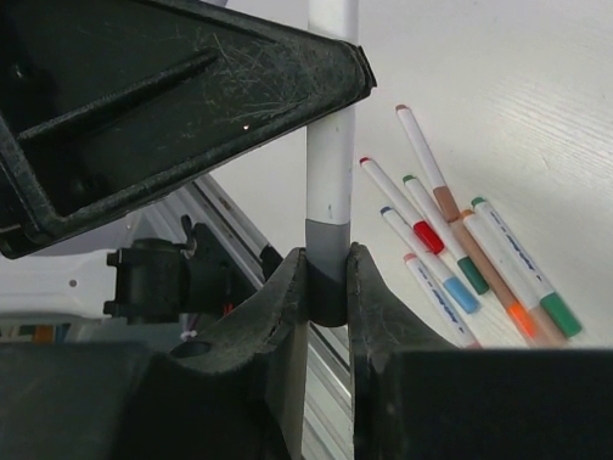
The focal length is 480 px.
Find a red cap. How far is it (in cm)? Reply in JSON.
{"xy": [422, 228], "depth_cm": 41.6}
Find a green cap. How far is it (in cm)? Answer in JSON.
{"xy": [557, 309], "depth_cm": 33.1}
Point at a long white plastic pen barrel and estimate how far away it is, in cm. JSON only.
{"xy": [455, 287], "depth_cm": 38.5}
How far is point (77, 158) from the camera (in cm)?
11.8
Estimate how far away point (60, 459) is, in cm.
3.0
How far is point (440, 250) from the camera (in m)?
0.41
